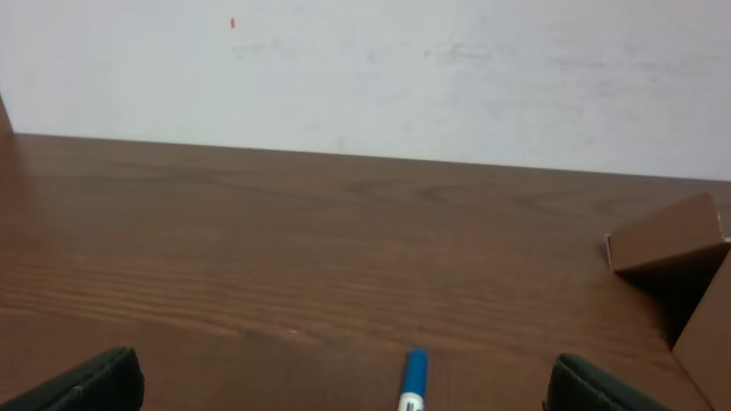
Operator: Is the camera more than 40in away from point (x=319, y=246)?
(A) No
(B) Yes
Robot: (A) No
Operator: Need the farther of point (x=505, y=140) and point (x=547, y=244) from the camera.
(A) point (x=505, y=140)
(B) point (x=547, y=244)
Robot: (A) point (x=505, y=140)
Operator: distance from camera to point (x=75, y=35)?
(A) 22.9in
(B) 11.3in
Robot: (A) 22.9in
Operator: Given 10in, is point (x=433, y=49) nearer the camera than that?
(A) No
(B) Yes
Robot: (A) No
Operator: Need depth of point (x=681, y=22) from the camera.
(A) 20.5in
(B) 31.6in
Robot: (A) 20.5in
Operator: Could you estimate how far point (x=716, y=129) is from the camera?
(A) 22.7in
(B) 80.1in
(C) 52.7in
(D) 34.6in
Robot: (A) 22.7in
